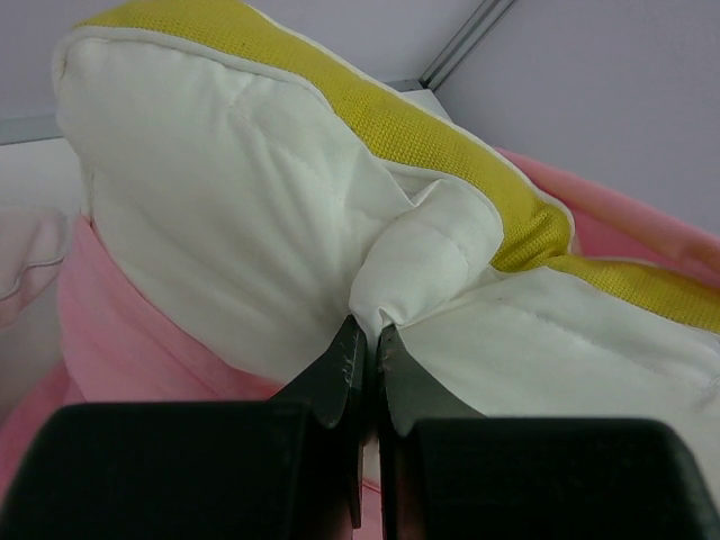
**Question:** Depth reading at pixel [320, 86]? (in mm) Use a full sentence.
**Answer:** Measured from the camera, pixel [320, 86] is 149 mm away.

**Question:** Depth reading at pixel [171, 16]? (in mm) Use a full sentence.
**Answer:** Measured from the camera, pixel [171, 16] is 144 mm away.

**Question:** Depth reading at pixel [314, 188]? (in mm) Use a full sentence.
**Answer:** Measured from the camera, pixel [314, 188] is 146 mm away.

